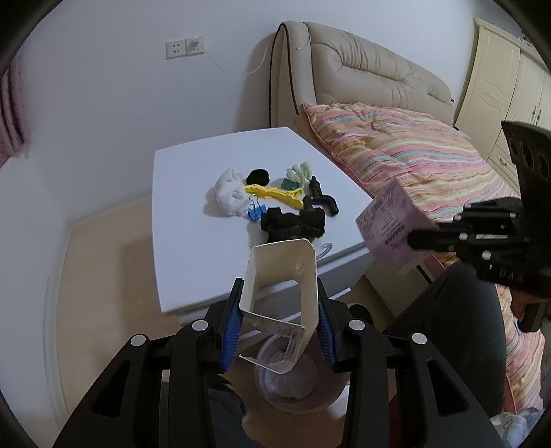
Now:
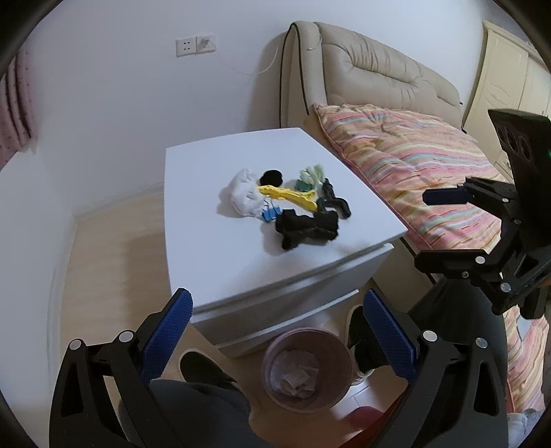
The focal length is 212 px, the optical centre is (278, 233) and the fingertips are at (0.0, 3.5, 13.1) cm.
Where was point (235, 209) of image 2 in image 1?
[221, 209]
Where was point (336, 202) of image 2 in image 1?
[323, 200]
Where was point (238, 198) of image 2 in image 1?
[223, 198]
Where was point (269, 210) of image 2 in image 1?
[254, 209]
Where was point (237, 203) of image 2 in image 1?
[222, 203]
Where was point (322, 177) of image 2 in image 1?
[309, 175]
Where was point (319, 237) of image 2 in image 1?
[305, 234]
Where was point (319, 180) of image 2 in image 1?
[306, 177]
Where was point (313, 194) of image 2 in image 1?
[300, 192]
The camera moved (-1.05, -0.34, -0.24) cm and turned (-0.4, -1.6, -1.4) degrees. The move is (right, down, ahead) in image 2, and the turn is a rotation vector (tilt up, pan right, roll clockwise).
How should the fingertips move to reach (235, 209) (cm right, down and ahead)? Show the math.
In image 1: (221, 209)
Lens distortion: small
Corrected for the turn = (221, 209) rotated by (0.4, 1.6, 1.4) degrees = (228, 206)
Parallax in x = 228 - 235 = -7 px, too small to triangulate
Depth by eye ≈ 28.3 cm
Right of the camera = (x - centre x) × depth / focal length = (235 - 278) × 28.3 / 212 = -5.7 cm
Down from the camera = (y - centre y) × depth / focal length = (209 - 233) × 28.3 / 212 = -3.2 cm
Offset = (right, down, depth) - fingertips = (-5.7, -3.2, 28.3) - (0.0, 3.5, 13.1) = (-5.7, -6.7, 15.2) cm
Between the fingers? no
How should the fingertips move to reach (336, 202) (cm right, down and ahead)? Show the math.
In image 1: (323, 200)
Lens distortion: small
Corrected for the turn = (323, 200) rotated by (0.4, 1.6, 1.4) degrees = (330, 199)
Parallax in x = 330 - 336 = -6 px, too small to triangulate
Depth by eye ≈ 31.0 cm
Right of the camera ≈ 8.8 cm
Down from the camera ≈ -4.6 cm
Offset = (right, down, depth) - fingertips = (8.8, -4.6, 31.0) - (0.0, 3.5, 13.1) = (8.8, -8.1, 17.9) cm
Between the fingers? no
